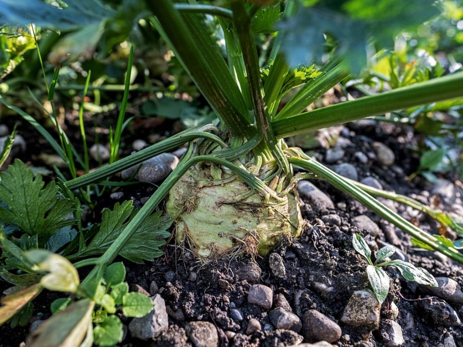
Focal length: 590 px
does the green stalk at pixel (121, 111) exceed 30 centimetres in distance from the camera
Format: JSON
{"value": true}
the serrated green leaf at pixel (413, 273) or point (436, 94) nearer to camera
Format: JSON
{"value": "point (436, 94)"}
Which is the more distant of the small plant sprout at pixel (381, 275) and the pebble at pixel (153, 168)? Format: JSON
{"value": "pebble"}
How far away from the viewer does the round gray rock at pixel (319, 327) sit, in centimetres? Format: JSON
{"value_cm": 42}
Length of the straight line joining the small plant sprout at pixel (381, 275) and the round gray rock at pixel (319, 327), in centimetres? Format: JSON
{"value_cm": 6}
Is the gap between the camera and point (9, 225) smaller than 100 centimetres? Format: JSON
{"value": true}
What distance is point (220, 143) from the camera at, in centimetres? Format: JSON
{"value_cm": 45}
